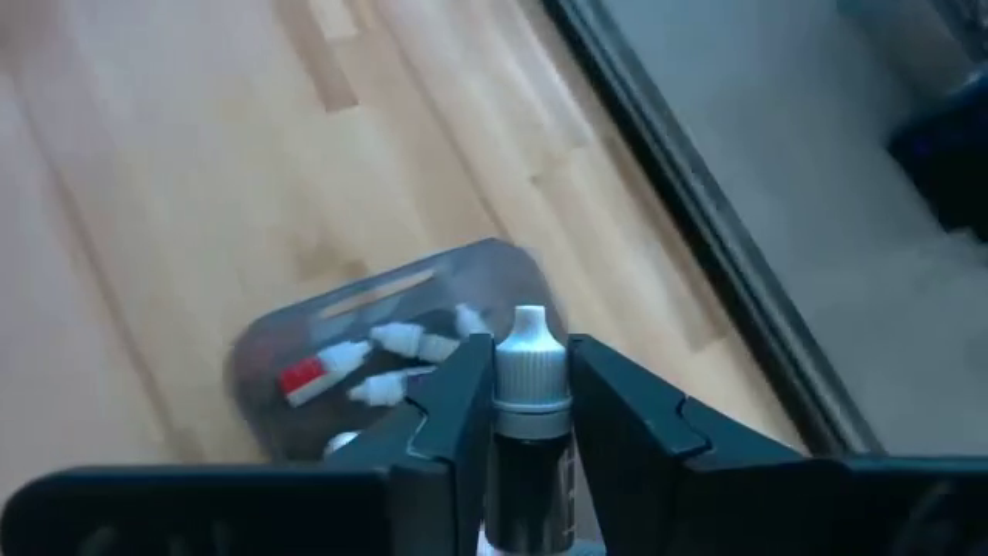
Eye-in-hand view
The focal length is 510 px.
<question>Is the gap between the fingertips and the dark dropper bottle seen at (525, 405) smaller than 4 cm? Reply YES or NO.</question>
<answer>YES.</answer>
